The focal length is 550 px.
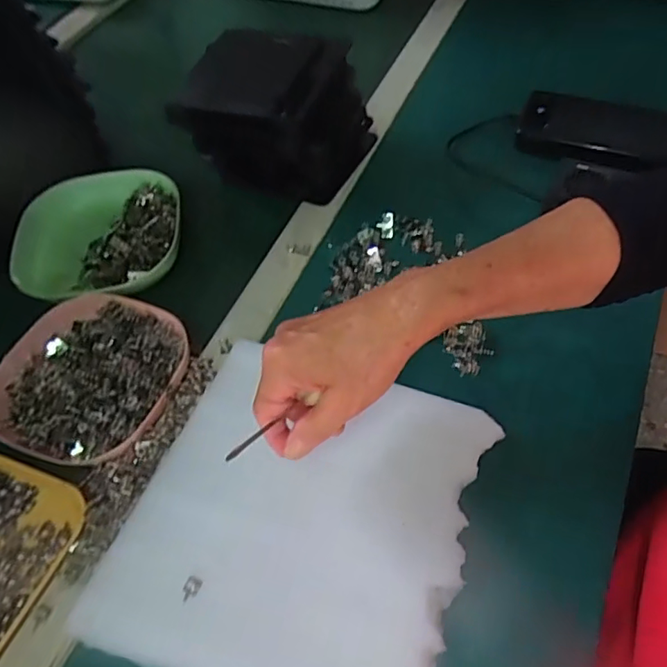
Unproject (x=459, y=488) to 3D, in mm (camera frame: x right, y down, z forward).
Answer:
(87, 106, 359)

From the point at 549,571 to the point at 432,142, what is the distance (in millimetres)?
468

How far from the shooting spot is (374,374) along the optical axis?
0.303 metres

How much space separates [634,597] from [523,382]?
162mm

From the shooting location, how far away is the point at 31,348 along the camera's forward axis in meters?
0.489

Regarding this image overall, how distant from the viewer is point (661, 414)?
3.530 feet

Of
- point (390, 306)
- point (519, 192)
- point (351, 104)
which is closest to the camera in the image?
point (390, 306)

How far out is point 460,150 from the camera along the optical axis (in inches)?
21.76

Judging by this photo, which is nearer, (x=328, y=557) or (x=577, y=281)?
(x=577, y=281)

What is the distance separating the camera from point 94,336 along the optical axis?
467 mm

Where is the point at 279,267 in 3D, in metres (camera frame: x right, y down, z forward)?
(-0.043, -0.056, 0.502)

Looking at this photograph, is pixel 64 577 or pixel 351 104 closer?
pixel 64 577

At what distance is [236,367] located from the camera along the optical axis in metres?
0.449

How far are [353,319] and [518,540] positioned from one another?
183 millimetres

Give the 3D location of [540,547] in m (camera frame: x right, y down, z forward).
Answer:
(0.136, 0.141, 0.337)

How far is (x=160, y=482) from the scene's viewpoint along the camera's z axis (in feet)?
1.325

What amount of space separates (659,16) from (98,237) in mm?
713

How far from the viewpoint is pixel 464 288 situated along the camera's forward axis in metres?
0.296

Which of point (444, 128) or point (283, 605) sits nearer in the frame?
point (283, 605)

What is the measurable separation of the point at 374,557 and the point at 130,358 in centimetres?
24.7

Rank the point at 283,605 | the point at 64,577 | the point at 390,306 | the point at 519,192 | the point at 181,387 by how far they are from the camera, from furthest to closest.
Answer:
the point at 519,192 → the point at 181,387 → the point at 64,577 → the point at 283,605 → the point at 390,306

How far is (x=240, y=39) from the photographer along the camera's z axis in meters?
0.548

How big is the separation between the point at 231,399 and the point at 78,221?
0.884 ft
